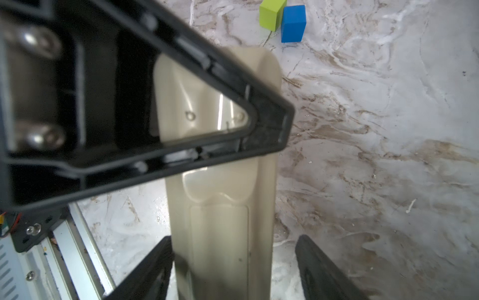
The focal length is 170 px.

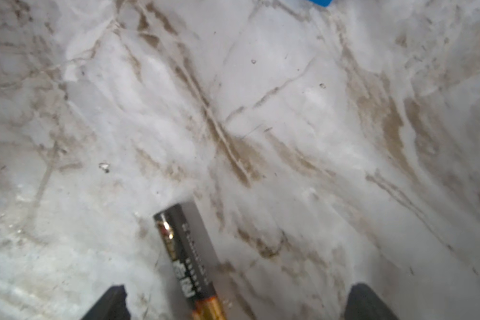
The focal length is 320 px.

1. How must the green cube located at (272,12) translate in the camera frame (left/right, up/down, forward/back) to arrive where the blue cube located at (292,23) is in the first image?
0.026 meters to the right, 0.022 meters down, 0.011 meters back.
